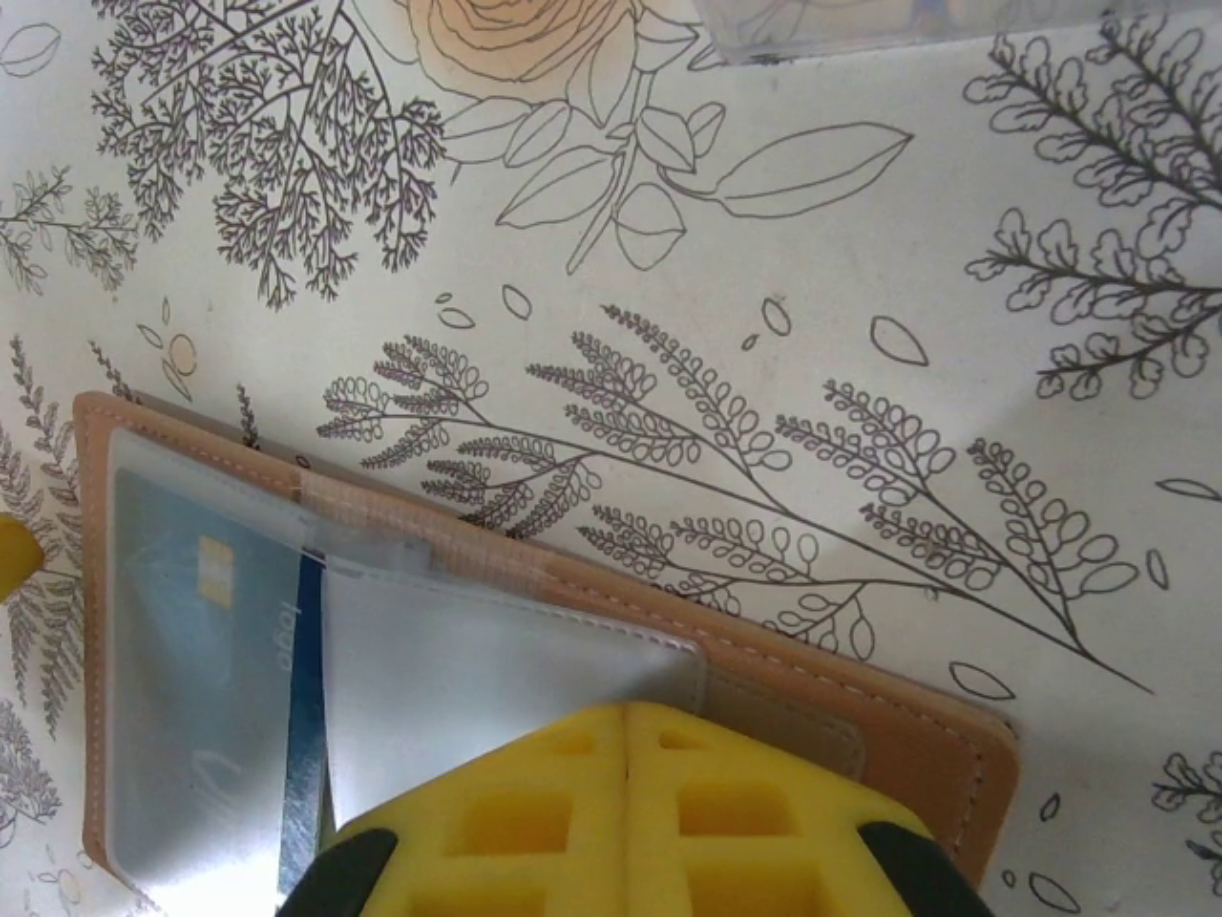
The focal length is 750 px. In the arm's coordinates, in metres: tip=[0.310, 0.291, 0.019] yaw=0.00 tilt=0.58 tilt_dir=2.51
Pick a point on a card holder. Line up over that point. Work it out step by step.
Card holder: pixel (879, 717)
Where the gripper would land: (645, 723)
Offset right in the image ≈ 0.030 m
Offset up in the image ≈ 0.008 m
Image right, in the arm's axes = (cos(yaw), sin(yaw)) = (cos(0.00), sin(0.00)) = (1.000, 0.000)
Image up, in the arm's axes = (-sin(yaw), cos(yaw)) = (0.000, 1.000)
Move = offset right × image right + offset up × image up = 0.030 × (1.000, 0.000) + 0.008 × (0.000, 1.000) = (0.030, 0.008) m
New position = tip + move = (0.310, 0.291) + (0.030, 0.008) = (0.340, 0.299) m
Length of the move = √(0.030² + 0.008²) = 0.031 m
Lined up already (within 0.02 m)? 0.031 ≥ 0.02, so no
